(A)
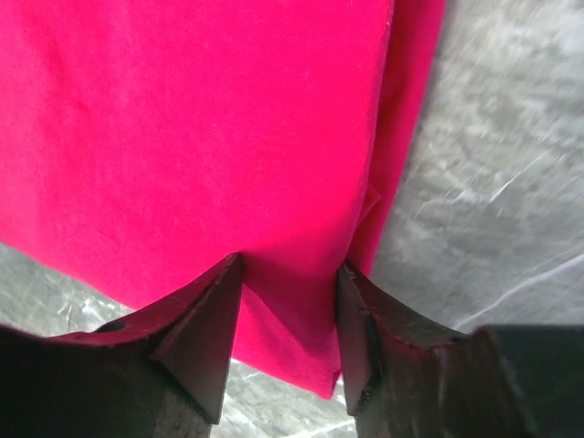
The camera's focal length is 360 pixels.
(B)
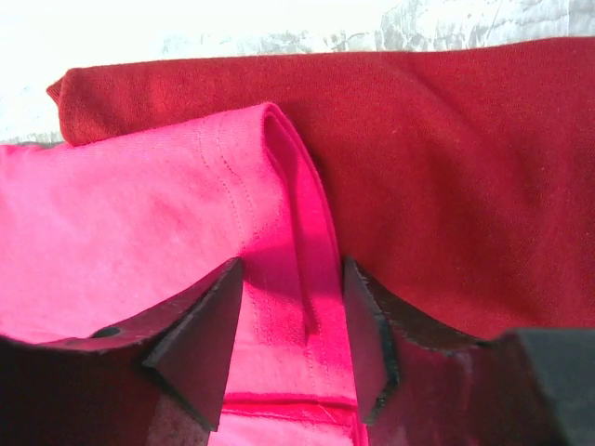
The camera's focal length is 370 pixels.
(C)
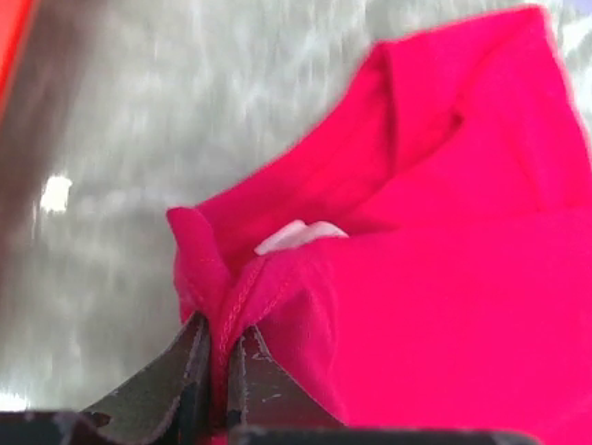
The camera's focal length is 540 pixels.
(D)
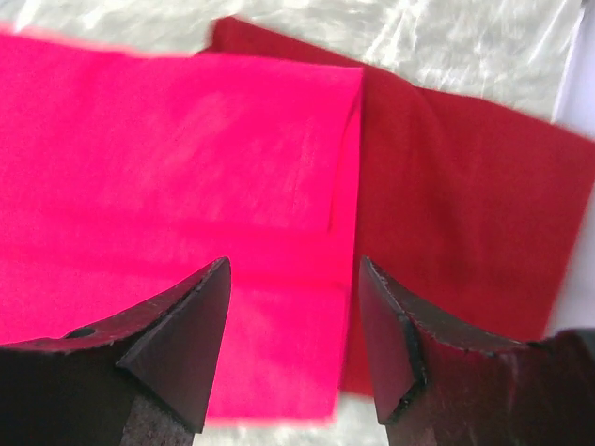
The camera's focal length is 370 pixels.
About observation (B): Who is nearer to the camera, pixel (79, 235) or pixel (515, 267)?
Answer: pixel (515, 267)
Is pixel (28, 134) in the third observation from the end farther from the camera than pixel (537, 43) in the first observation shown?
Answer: yes
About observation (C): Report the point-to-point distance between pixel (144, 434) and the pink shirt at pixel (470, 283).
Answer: 19.3 centimeters
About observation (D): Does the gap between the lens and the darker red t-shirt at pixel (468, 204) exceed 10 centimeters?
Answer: yes
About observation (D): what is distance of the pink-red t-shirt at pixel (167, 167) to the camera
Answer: 22.7 centimeters
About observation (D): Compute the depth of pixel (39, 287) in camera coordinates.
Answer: 23.7 centimeters
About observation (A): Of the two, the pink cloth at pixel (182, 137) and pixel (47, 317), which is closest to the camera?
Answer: the pink cloth at pixel (182, 137)
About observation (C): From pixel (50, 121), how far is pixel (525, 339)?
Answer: 21.7 centimeters
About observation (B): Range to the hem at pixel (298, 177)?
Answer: 13.0 centimeters
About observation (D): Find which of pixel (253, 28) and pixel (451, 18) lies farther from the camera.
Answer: pixel (451, 18)
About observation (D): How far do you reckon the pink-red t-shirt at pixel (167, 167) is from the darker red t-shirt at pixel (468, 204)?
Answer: 19.2 centimeters
